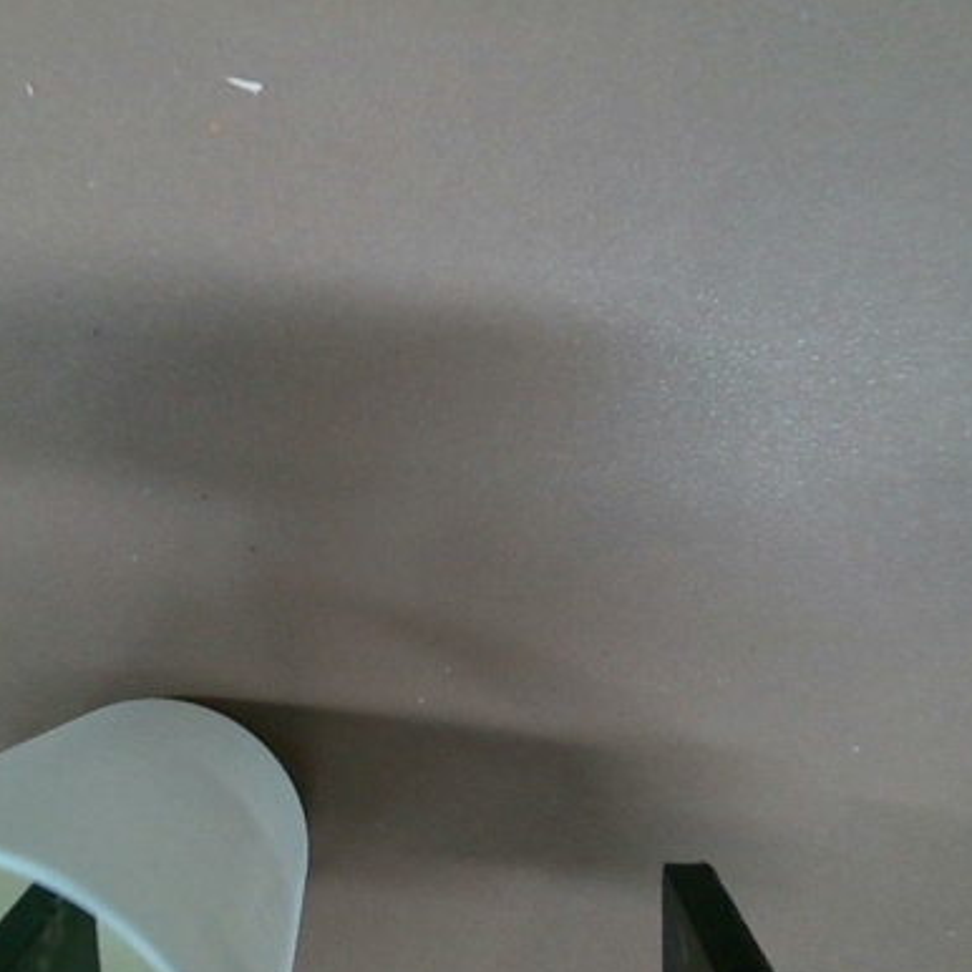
1. sideways offset the cup at 137,827 vs gripper
Best guess: 2.9 cm left.
2. wrist cam: the cup at 137,827 above or below the jaws' center line, how far
Estimate: 2.4 cm up.
